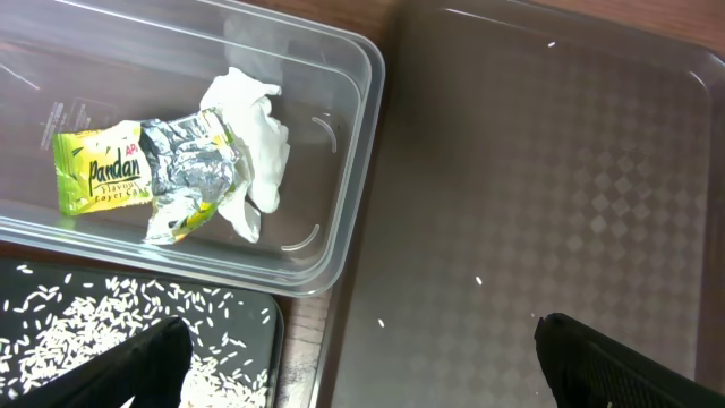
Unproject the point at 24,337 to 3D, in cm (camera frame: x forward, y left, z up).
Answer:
(23.8, 22.3, -8.6)

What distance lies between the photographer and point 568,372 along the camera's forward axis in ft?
0.272

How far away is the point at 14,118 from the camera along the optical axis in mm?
255

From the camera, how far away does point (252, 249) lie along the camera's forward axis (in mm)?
261

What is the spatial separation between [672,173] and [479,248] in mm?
176

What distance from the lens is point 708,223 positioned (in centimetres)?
29.5

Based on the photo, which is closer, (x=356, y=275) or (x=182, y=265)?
(x=182, y=265)

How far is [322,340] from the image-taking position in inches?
10.16

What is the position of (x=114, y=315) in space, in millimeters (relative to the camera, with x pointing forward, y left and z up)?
(245, 168, -75)

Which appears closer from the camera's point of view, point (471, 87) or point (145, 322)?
point (145, 322)

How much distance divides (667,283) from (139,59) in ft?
1.433

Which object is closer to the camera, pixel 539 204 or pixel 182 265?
pixel 182 265

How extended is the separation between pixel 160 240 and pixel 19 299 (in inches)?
5.20

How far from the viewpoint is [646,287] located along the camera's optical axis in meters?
0.284

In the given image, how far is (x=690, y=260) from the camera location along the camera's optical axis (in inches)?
11.41

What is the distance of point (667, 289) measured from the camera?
28.5 cm

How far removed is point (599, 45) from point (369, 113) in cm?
24.4
